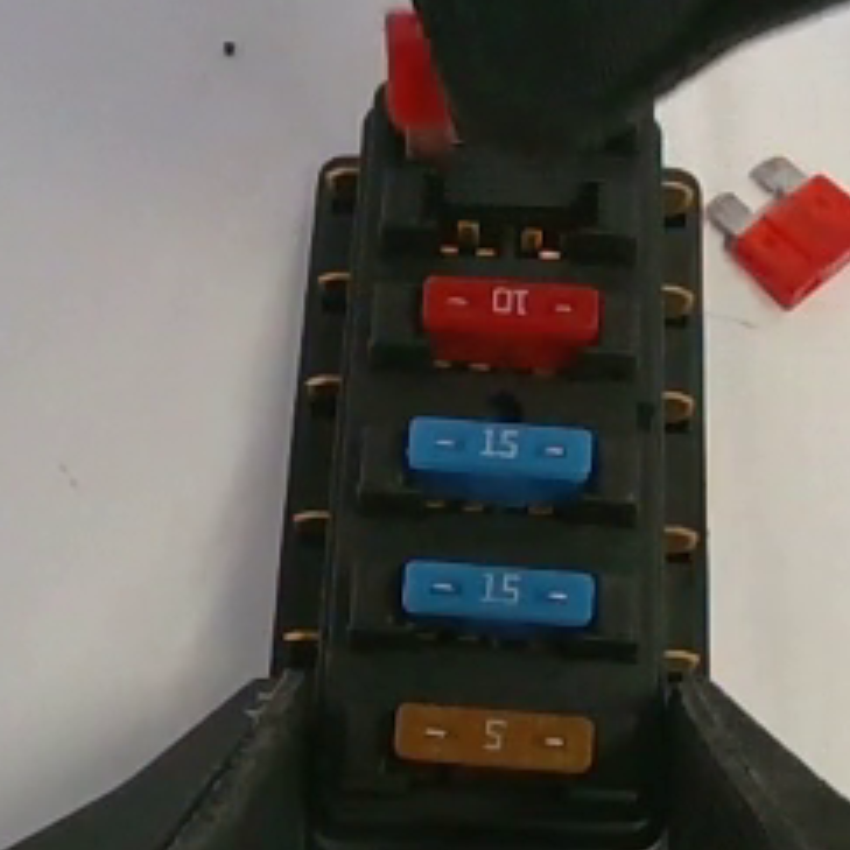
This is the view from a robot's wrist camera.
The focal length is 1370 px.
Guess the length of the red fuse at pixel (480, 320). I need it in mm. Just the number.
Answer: 20
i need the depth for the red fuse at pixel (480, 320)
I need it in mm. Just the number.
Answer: 150
